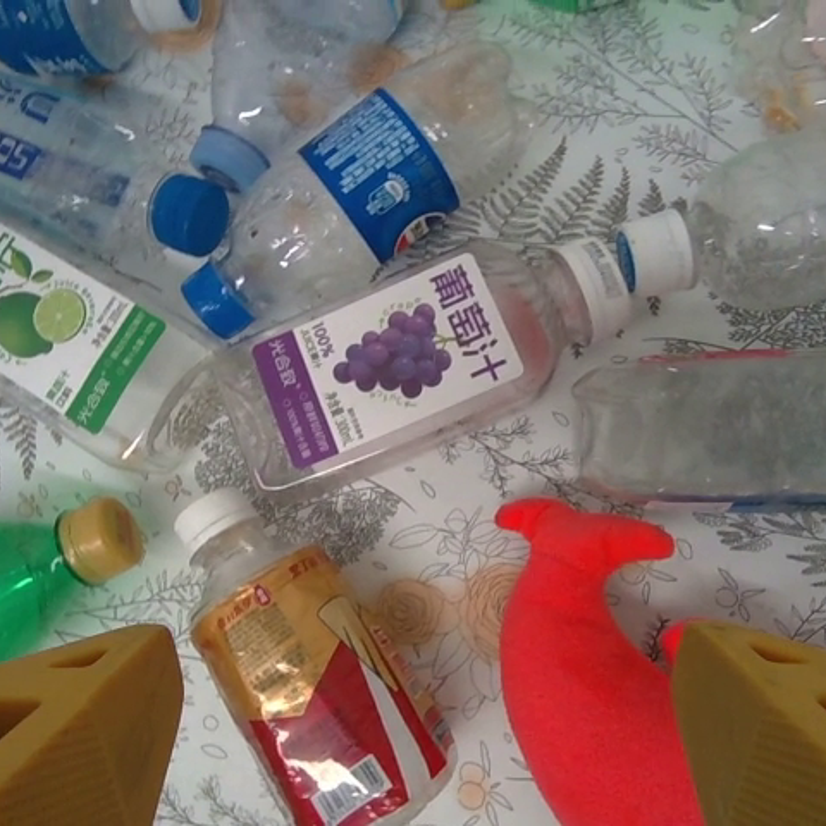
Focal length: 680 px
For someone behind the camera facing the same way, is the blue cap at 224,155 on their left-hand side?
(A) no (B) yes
B
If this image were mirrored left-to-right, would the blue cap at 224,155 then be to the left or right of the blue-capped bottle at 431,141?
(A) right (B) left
A
